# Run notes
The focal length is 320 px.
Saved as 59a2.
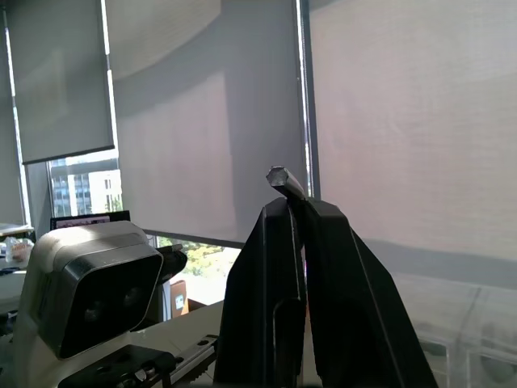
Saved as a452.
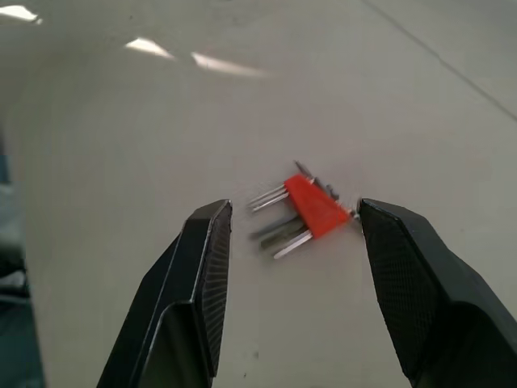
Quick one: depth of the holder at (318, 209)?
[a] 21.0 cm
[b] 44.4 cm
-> [a]
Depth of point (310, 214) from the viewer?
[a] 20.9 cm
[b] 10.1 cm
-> [a]
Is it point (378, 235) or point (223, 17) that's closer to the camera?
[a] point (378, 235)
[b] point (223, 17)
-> [a]
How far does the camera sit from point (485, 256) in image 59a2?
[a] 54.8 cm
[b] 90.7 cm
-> [a]
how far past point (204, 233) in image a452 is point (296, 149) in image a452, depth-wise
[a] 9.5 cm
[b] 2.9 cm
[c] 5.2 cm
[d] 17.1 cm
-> [d]
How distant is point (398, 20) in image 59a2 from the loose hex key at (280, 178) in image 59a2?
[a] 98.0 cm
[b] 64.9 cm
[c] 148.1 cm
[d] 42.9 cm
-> [b]
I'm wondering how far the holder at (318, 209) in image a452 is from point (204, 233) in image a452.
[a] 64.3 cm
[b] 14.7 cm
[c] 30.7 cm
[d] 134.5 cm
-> [b]
